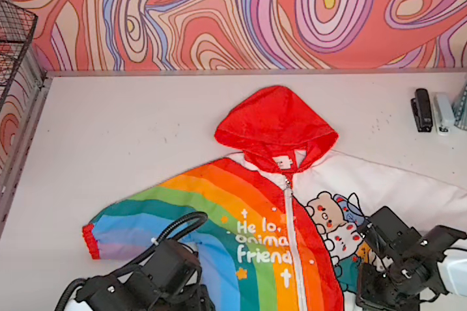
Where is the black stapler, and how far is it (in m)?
(421, 104), 1.114 m
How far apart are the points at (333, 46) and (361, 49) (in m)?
0.07
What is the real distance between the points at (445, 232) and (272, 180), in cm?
42.2
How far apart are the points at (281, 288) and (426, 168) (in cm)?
42.6
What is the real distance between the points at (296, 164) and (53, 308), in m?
0.61
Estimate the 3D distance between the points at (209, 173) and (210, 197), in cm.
6.1
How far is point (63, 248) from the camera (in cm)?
91.4
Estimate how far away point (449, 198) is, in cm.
98.2
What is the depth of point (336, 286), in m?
0.86
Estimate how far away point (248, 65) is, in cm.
125.5
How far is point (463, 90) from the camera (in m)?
1.07
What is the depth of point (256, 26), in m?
1.17
